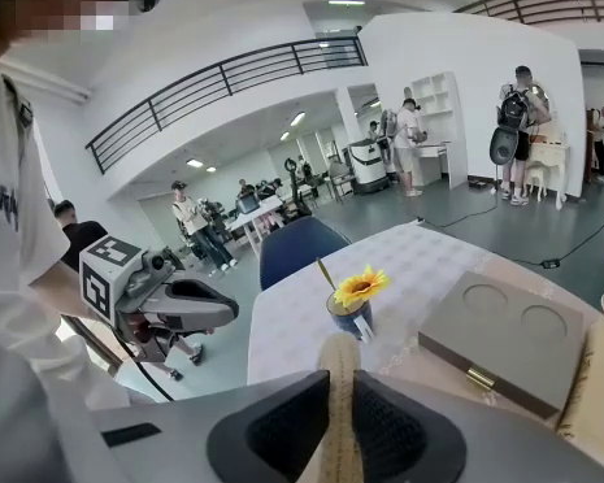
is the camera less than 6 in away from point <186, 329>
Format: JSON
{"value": false}
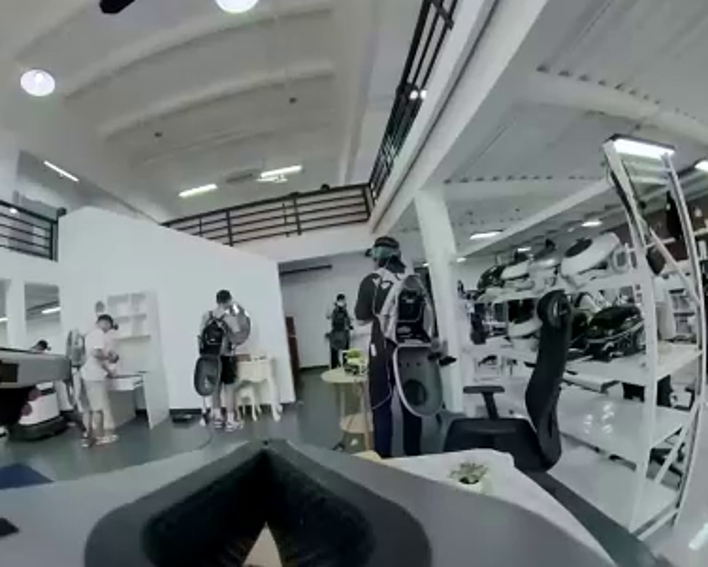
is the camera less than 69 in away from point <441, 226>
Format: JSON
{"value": false}
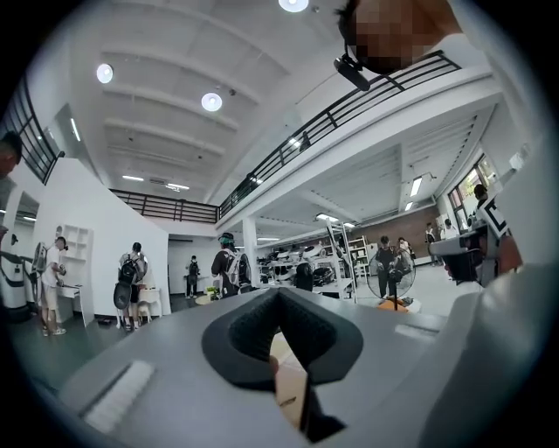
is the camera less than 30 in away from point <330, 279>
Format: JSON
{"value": false}
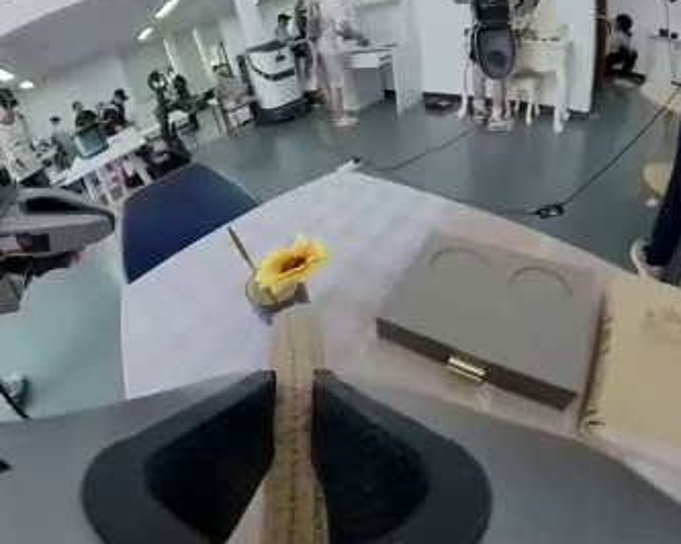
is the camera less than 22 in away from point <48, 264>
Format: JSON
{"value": true}
